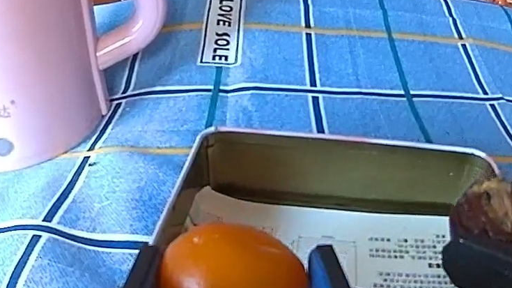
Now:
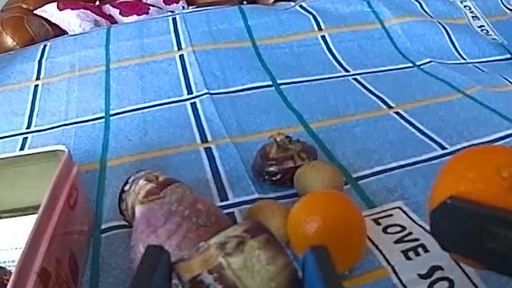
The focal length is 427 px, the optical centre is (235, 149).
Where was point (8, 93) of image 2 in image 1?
[273, 35]
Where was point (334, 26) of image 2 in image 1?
out of view
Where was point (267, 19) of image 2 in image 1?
out of view
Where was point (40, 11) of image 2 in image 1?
out of view
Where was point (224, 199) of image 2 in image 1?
out of view
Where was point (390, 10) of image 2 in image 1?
out of view
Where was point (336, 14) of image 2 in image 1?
out of view
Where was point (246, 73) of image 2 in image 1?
out of view
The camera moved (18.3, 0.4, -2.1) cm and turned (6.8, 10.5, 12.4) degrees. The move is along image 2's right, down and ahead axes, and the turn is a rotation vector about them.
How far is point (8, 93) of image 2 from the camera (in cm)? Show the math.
In image 1: (273, 35)
Lens distortion: too large to triangulate
Depth ≈ 39.5 cm
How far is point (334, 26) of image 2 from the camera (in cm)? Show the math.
In image 1: out of view, so can't triangulate
Depth ≈ 45.5 cm
